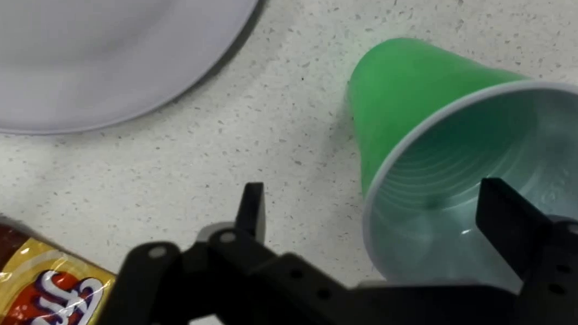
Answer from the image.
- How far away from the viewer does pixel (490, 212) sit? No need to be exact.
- Roughly 15 centimeters.
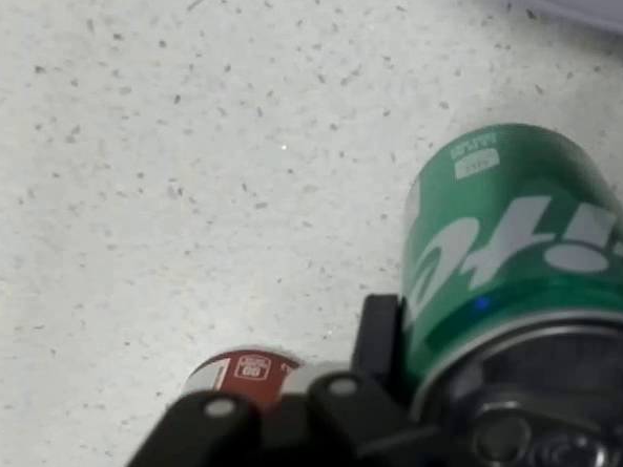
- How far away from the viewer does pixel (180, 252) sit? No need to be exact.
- Roughly 27 centimeters.
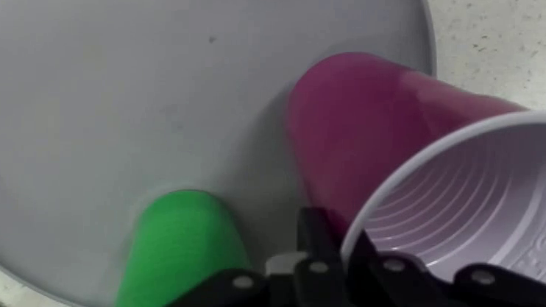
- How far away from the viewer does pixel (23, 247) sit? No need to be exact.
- Roughly 29 centimeters.
